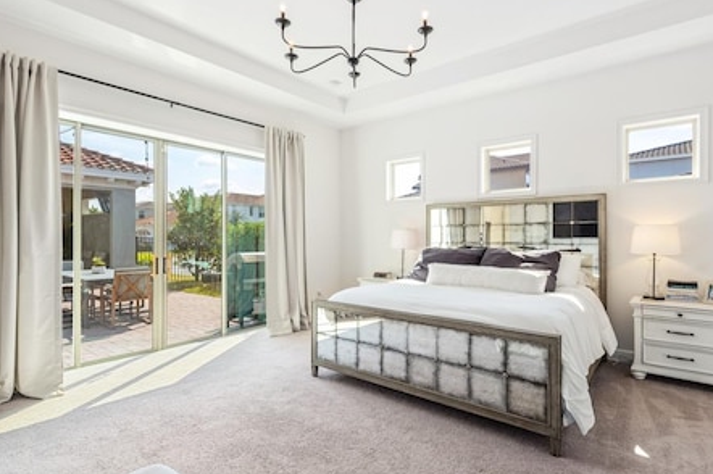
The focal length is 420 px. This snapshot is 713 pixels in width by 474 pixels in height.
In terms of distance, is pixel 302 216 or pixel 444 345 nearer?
pixel 444 345

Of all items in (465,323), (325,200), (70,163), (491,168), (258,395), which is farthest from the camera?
(325,200)

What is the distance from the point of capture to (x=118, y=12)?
335 centimetres

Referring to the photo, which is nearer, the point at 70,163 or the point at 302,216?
the point at 70,163

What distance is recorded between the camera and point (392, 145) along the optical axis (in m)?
5.70

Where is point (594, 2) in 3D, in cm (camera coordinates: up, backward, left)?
(186, -328, -190)

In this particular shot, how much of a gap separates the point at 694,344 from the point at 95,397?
472 cm

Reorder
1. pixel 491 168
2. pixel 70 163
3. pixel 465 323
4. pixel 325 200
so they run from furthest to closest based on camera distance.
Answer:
pixel 325 200 → pixel 491 168 → pixel 70 163 → pixel 465 323

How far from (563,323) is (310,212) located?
3.97 m

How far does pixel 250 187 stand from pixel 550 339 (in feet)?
13.5

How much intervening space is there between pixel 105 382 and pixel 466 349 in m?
3.00

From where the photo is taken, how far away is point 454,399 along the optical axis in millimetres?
2753

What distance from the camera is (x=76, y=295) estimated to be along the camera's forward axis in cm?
394

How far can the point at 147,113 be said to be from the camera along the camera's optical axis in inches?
164

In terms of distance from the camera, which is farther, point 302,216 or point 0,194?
point 302,216

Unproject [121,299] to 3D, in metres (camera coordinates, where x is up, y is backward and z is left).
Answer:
(-0.64, -4.30, 2.39)

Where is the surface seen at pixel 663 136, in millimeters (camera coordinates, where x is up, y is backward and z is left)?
(950, -3865, -2915)

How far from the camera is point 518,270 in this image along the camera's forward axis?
3.60 m

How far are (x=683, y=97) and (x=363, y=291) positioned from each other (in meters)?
3.33

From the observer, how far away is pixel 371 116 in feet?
18.6

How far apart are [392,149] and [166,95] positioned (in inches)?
110

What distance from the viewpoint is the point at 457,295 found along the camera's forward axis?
10.7ft

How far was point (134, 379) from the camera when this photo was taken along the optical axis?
3.61 metres
